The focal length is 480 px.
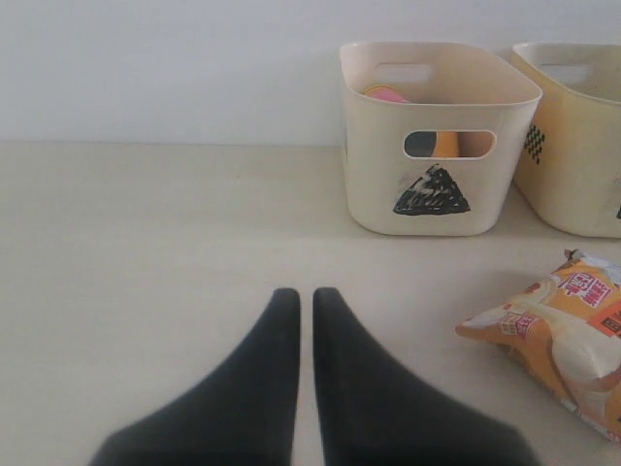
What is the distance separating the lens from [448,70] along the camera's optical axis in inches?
24.44

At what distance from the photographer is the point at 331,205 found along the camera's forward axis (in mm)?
545

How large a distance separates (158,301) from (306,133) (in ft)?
1.176

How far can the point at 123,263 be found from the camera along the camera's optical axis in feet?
1.458

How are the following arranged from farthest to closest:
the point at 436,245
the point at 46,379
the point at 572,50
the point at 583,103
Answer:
the point at 572,50, the point at 436,245, the point at 583,103, the point at 46,379

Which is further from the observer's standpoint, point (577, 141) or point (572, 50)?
point (572, 50)

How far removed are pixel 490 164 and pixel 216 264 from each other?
0.879 feet

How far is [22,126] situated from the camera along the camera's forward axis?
0.678 meters

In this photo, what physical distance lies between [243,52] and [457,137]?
0.966ft

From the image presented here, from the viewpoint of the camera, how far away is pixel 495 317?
1.107 ft

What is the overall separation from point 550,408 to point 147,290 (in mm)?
319

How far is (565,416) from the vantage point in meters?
0.316

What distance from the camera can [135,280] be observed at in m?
0.424

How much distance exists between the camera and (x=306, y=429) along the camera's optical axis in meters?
0.300

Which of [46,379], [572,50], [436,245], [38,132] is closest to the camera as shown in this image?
[46,379]

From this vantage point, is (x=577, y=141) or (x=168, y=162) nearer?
(x=577, y=141)

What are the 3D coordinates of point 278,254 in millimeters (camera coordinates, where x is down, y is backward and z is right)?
(42, -461, -28)

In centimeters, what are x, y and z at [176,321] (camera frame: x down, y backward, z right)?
(8.8, -38.2, -10.5)

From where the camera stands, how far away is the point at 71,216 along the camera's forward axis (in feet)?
1.685

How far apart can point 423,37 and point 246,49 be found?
22.7 centimetres

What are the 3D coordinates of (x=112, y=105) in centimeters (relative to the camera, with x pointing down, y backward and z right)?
(-14.5, -66.1, -26.9)

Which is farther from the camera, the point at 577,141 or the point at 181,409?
the point at 577,141

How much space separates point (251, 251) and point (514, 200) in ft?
1.034
